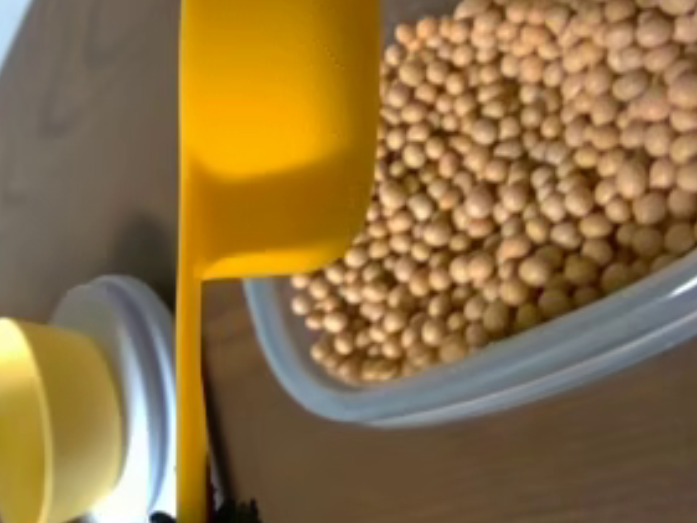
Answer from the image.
Nearer to camera: the spot at pixel <311, 501>, or the spot at pixel <122, 273>?
a. the spot at pixel <122, 273>
b. the spot at pixel <311, 501>
b. the spot at pixel <311, 501>

Nearer to camera: the spot at pixel <102, 263>, or the spot at pixel <251, 439>?
a. the spot at pixel <102, 263>
b. the spot at pixel <251, 439>
b. the spot at pixel <251, 439>

Nearer to camera: the spot at pixel <450, 135>, or the spot at pixel <658, 221>?
a. the spot at pixel <450, 135>
b. the spot at pixel <658, 221>
b. the spot at pixel <658, 221>

What's the distance to the spot at pixel <410, 385> from the camera position?
a. 10 centimeters
b. 80 centimeters
c. 41 centimeters
d. 20 centimeters
d. 20 centimeters

Roughly how far is the spot at pixel <311, 501> from the spot at pixel <122, 273> in the actual scene?
a. 21 centimeters
b. 38 centimeters
a. 21 centimeters

Report the point-to-point distance between the spot at pixel <658, 221> and the spot at pixel <410, 385>.
a. 13 centimeters
b. 3 centimeters
c. 7 centimeters
c. 7 centimeters

Work out how far the spot at pixel <251, 439> is from the spot at pixel <450, 135>.
a. 2 centimeters
b. 4 centimeters
c. 9 centimeters
d. 20 centimeters
d. 20 centimeters

